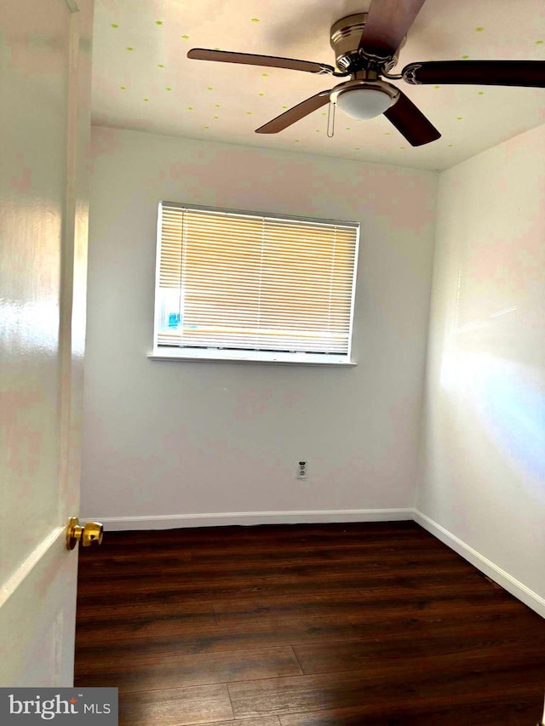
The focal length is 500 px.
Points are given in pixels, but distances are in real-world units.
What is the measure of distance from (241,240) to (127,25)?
1.50m

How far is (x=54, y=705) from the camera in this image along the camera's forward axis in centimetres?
92

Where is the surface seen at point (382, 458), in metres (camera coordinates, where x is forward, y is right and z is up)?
(3.68, 0.81, -0.70)

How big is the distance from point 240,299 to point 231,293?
0.07 m

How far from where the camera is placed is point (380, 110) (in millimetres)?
1796

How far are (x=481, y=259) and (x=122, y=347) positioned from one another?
7.67ft

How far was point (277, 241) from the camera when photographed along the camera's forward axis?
3410 mm

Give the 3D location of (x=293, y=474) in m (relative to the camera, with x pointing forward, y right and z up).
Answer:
(3.54, 0.15, -0.79)

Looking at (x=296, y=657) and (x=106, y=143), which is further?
(x=106, y=143)

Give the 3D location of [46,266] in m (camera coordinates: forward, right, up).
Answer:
(0.88, -0.40, 0.17)

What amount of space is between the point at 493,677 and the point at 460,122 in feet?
8.79

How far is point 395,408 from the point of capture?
12.1ft

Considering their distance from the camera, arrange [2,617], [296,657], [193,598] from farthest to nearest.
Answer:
[193,598] → [296,657] → [2,617]

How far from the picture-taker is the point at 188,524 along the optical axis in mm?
3408

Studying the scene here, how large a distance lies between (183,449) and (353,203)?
81.3 inches

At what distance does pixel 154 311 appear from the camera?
129 inches

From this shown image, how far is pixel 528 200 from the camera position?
2.75 m

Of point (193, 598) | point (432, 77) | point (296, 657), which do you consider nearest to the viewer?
point (432, 77)

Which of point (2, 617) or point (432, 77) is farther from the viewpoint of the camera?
point (432, 77)

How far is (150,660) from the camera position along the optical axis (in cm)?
204

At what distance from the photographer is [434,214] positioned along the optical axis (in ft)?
11.9

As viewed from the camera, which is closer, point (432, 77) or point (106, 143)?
point (432, 77)

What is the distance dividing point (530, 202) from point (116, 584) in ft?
9.89
